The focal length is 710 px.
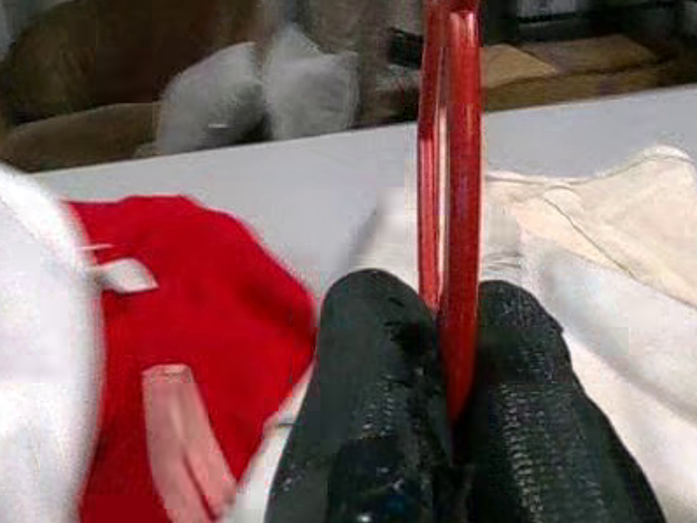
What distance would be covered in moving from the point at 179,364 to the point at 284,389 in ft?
0.156

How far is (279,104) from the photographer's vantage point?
4.051ft

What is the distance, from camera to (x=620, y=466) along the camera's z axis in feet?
0.203

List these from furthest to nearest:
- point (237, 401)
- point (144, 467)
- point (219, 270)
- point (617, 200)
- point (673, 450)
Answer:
1. point (617, 200)
2. point (219, 270)
3. point (237, 401)
4. point (144, 467)
5. point (673, 450)

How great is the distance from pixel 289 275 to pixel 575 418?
0.311m

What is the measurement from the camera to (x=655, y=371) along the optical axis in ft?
0.715

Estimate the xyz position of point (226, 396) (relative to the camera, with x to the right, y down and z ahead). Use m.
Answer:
(-0.047, 0.052, 0.278)

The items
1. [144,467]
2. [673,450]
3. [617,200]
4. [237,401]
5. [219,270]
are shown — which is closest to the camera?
[673,450]

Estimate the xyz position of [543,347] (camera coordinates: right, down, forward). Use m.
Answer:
(0.020, 0.009, 0.074)

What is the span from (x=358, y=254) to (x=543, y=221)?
0.399ft

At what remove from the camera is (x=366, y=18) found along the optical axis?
3.979ft

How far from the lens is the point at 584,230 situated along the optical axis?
1.155 ft

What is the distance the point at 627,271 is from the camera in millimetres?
324

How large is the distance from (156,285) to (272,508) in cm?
26.4

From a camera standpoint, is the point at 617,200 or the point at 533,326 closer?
the point at 533,326

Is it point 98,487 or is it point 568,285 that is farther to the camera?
point 568,285

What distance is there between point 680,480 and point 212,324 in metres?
0.195

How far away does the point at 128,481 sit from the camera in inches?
8.83

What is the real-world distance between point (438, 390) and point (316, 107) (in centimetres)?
117.5

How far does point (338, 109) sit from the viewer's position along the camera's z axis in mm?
1214

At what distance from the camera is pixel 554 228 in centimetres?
34.0

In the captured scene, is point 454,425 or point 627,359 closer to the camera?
point 454,425

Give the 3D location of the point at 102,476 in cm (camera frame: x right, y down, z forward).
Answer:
(-7.5, 6.6, 22.1)
